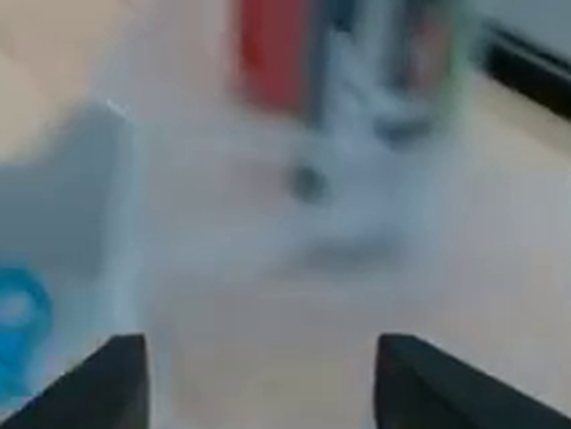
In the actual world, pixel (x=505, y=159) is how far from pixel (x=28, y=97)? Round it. ~24 cm
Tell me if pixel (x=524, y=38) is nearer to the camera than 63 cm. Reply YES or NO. YES
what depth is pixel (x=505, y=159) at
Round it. ~42 cm
